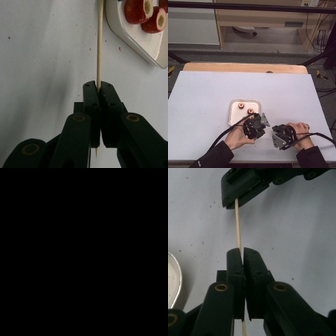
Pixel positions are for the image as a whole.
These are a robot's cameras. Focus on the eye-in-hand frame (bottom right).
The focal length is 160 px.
The z-distance from the camera to the point at (275, 310) is 6.4cm.
The z-distance from the camera to the point at (252, 314) is 7.8cm.
The z-distance from the camera to the point at (303, 216) is 17.3cm.
